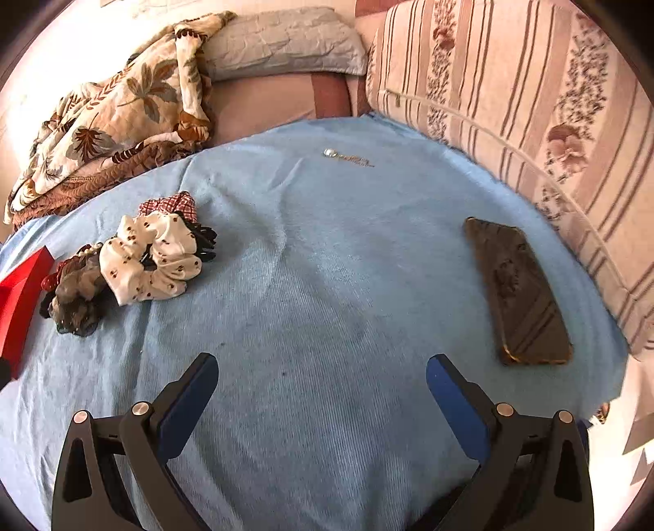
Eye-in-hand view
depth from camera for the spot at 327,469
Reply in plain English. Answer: 10.6 cm.
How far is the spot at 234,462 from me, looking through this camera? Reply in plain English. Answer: 10.7 cm.
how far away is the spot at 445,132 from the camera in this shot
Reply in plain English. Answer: The camera is 33.8 cm from the spot at 445,132.
